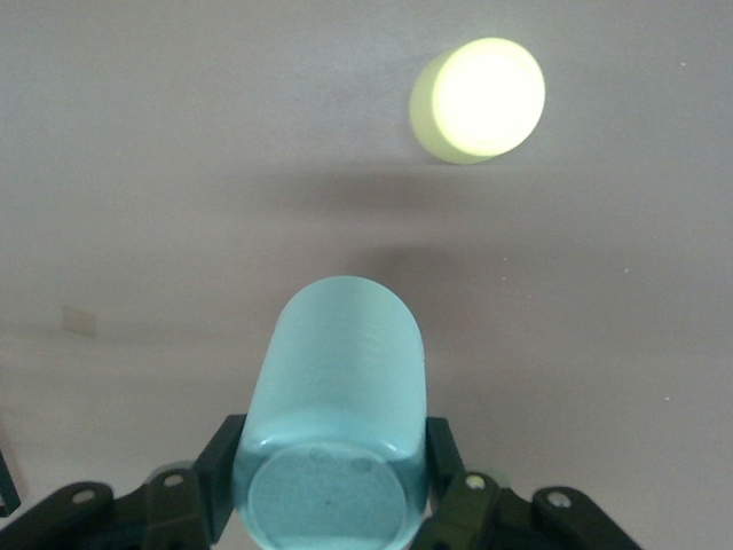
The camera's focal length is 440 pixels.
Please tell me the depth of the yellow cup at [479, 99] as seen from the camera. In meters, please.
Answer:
Approx. 0.218 m
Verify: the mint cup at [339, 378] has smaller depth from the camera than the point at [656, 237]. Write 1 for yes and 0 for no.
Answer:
1
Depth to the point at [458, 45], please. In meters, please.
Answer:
Approx. 0.287 m
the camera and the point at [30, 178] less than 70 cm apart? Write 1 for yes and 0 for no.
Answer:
1
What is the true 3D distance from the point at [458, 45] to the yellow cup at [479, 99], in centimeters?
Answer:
Approx. 9.4 cm
